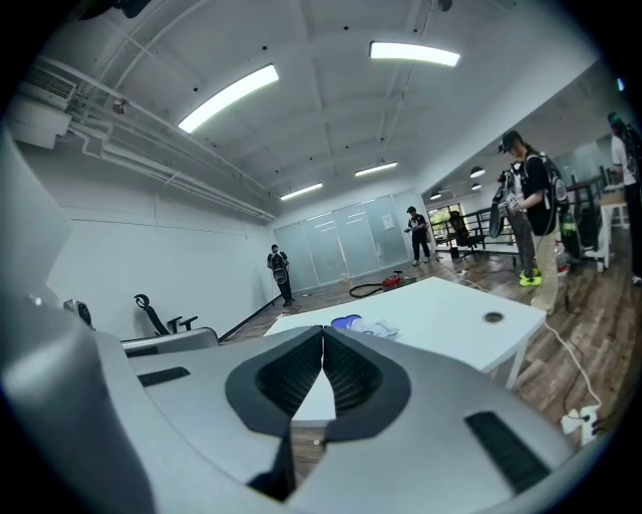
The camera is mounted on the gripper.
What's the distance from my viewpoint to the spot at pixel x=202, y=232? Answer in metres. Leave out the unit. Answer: 2.547
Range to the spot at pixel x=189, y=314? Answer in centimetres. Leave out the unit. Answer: 181.6
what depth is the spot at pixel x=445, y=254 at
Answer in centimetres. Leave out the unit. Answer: 373.8
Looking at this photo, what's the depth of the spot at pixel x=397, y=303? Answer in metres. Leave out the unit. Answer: 0.582
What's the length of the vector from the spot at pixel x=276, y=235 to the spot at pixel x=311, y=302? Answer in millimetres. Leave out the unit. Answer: 2899
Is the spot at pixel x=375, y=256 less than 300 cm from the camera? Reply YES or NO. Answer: NO
